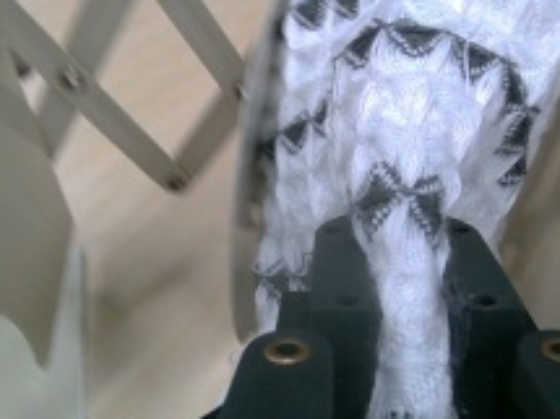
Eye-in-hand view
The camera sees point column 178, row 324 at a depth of 25.5 centimetres.
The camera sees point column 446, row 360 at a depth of 7.8 centimetres.
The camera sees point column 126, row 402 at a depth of 23.1 centimetres.
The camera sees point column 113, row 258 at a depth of 27.9 centimetres.
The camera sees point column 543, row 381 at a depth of 6.2 centimetres.
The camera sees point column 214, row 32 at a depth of 19.3 centimetres.
